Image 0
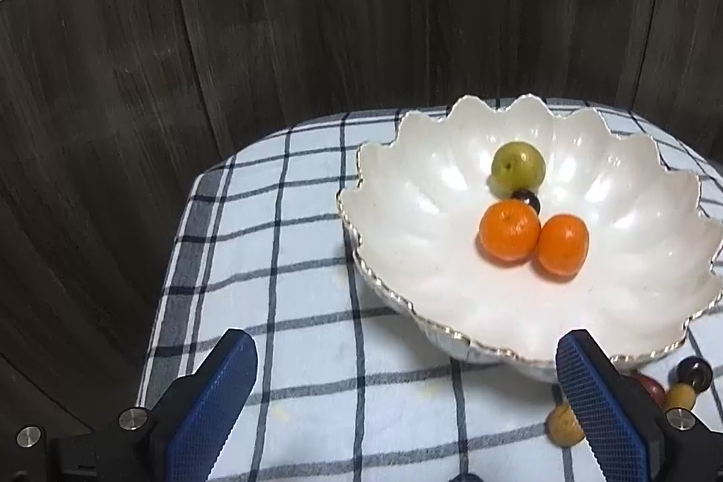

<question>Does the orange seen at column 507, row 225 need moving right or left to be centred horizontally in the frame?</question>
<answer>Left</answer>
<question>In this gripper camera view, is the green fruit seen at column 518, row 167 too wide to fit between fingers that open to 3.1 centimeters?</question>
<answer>Yes</answer>
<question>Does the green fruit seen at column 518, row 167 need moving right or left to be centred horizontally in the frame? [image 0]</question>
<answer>Left</answer>
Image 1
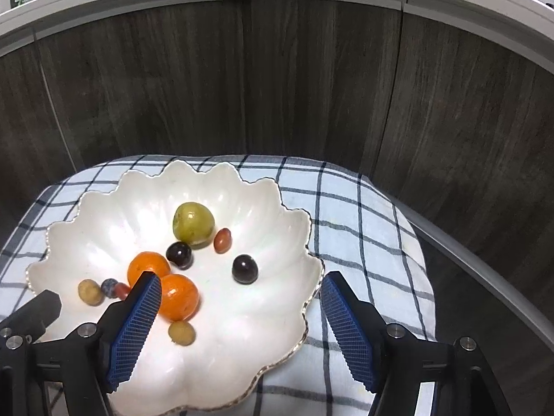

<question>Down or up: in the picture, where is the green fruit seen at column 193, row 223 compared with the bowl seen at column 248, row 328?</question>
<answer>Up</answer>
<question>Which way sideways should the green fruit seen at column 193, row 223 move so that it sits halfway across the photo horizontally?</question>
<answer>Right</answer>
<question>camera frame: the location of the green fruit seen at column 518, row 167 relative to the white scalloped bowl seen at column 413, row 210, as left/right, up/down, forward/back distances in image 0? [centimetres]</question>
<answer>8.9 centimeters to the right; 3.6 centimeters up; 0.5 centimeters back</answer>
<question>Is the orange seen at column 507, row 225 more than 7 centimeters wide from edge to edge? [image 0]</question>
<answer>No</answer>
